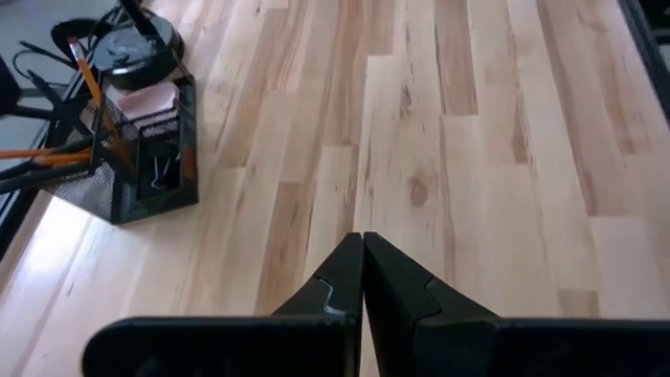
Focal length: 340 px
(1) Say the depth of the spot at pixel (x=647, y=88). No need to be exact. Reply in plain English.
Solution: In this image, the depth of the spot at pixel (x=647, y=88) is roughly 37 centimeters.
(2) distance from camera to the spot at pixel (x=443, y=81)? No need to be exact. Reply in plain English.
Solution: The spot at pixel (x=443, y=81) sits 41 centimeters from the camera.
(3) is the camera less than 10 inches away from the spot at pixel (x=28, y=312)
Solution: nope
